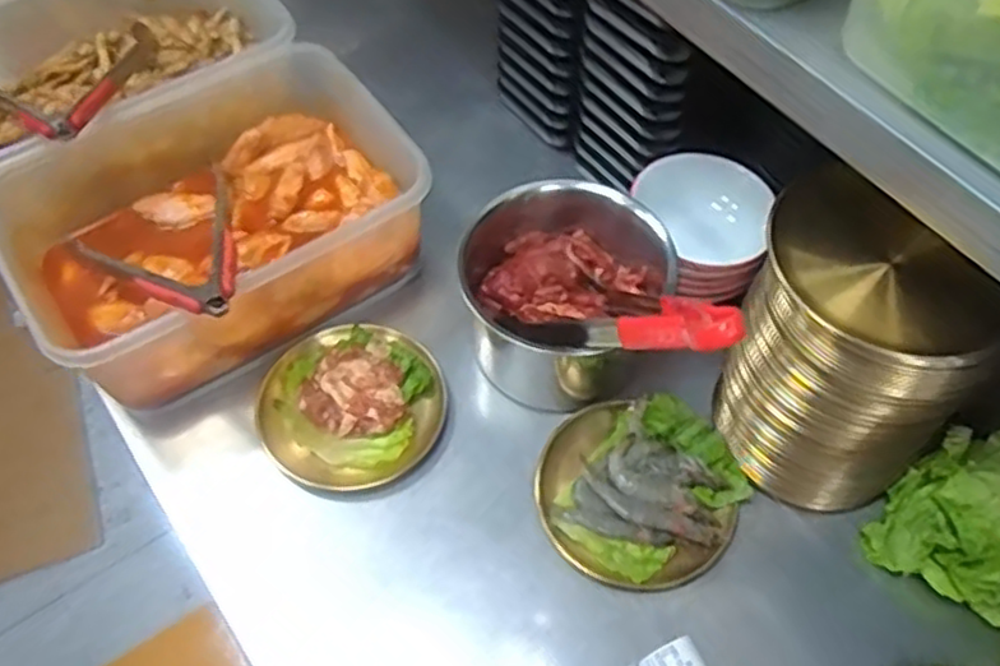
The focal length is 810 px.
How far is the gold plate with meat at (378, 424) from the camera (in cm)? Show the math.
Endpoints: (254, 407), (448, 407)
Physical size ≈ 17.2 cm
Apparent size = 448 - 254 = 194 px
Distance from the camera = focal length × physical size / apparent size = 810 × 17.2 / 194 = 71.8 cm
